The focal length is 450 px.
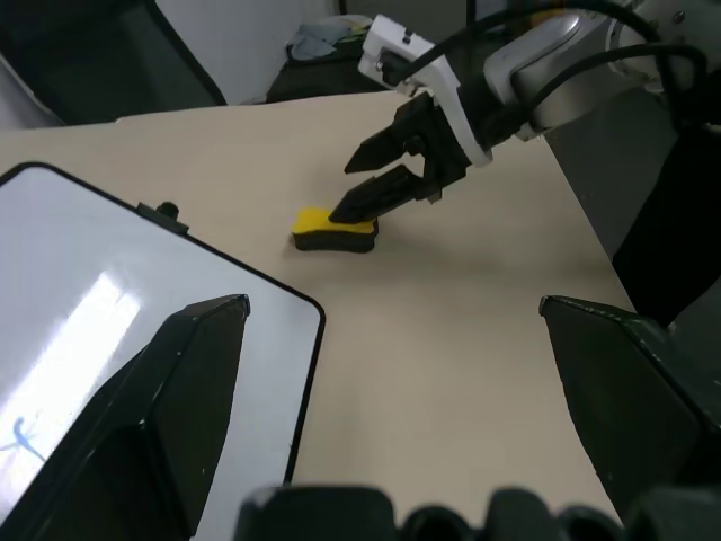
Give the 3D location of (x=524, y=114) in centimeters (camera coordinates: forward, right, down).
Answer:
(26.3, 9.6, -9.4)

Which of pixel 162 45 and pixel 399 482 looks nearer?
pixel 399 482

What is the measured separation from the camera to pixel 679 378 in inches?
2.47

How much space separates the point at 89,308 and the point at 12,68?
73.2 centimetres

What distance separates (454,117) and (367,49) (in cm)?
6.5

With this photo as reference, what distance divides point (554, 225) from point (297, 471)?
0.261 metres

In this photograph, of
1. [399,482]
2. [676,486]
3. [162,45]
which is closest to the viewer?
[676,486]

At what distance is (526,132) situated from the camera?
28.0 cm

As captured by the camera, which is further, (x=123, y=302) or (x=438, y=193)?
(x=438, y=193)

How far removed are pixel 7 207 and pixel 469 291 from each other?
26.7cm

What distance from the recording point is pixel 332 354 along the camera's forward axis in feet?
0.916

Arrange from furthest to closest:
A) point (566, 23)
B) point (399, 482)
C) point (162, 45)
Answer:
1. point (162, 45)
2. point (566, 23)
3. point (399, 482)

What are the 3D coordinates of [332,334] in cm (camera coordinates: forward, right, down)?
(29.1, -1.9, 4.0)

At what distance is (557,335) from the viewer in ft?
0.321

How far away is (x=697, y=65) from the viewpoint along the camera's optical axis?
0.721 feet

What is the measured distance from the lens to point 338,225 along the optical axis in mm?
349

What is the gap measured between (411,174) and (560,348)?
23.2 cm

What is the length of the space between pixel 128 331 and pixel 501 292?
0.742 ft

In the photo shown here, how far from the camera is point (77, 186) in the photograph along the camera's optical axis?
0.242m

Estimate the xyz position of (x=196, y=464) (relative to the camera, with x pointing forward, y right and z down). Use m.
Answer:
(0.071, -0.027, 0.031)

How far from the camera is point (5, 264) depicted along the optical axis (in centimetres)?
19.8

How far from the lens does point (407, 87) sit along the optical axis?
0.266 m
